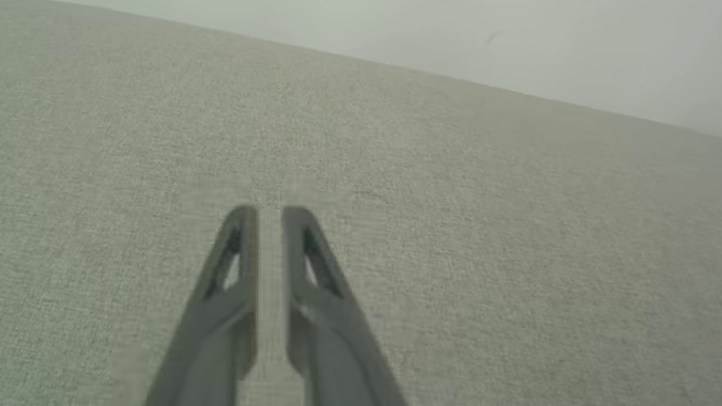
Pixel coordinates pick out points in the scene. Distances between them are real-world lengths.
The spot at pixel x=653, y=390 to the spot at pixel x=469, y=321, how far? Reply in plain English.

Best guess: 7.9 cm.

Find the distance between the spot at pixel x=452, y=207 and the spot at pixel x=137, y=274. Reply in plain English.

Approximately 16.8 cm.

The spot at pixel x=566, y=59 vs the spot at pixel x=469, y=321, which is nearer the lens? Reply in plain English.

The spot at pixel x=469, y=321 is in front.

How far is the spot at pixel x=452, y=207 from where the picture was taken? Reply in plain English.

It's about 29.4 cm away.

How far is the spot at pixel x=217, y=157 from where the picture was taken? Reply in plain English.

Roughly 27.1 cm from the viewpoint.

